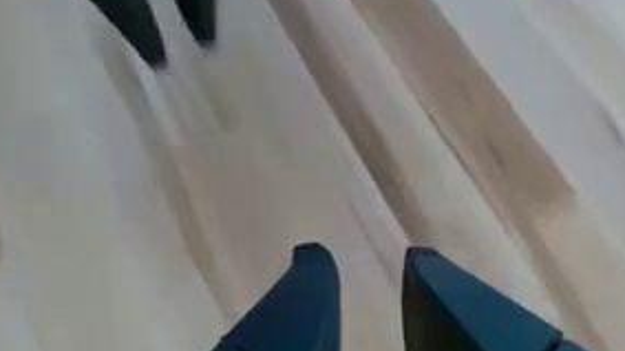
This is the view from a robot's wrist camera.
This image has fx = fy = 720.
1. How far is it from point (429,76) over to point (369,9) (metres)? Answer in JSON.
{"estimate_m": 0.058}
2. Can you tell how far point (113,281) is from the camera (metres)? Answer in JSON.
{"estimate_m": 0.346}
3. How much distance lies between point (403,226) and point (113,281), point to point (metres)? Answer in JSON.
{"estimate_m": 0.143}
4. What is the depth value of point (429,76) (metres)? Answer in JSON.
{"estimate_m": 0.397}
